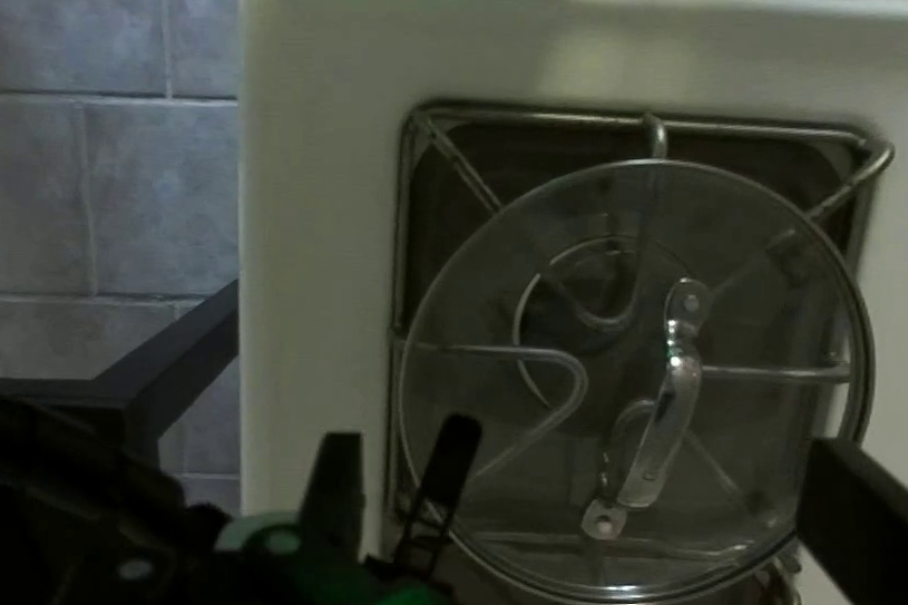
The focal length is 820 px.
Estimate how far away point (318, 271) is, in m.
0.385
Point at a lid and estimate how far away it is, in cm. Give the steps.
Position in the image: (642, 334)
Edges: (499, 573), (763, 187)
Size in pixels = √((763 − 499)² + (573 − 187)²) = 468 px
Physical size ≈ 22.3 cm
Distance from the camera = focal length × physical size ÷ size in pixels = 820 × 22.3 ÷ 468 = 39.1 cm
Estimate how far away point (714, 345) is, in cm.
38.8
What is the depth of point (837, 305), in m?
0.381
